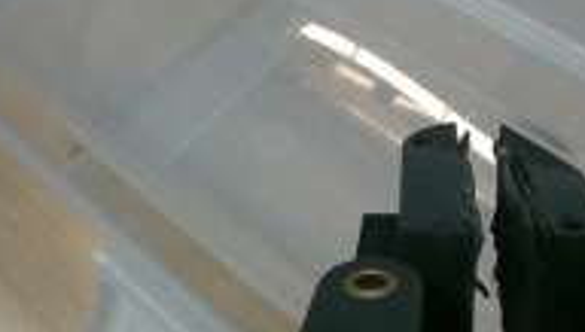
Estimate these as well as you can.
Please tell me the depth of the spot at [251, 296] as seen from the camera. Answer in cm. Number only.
31.6
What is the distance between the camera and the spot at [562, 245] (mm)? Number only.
75
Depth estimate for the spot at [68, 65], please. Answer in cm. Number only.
40.3
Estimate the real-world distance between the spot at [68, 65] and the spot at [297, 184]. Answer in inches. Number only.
6.2
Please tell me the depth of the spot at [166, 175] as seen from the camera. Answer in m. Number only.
0.355
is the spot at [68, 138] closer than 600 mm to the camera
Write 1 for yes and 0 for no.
1
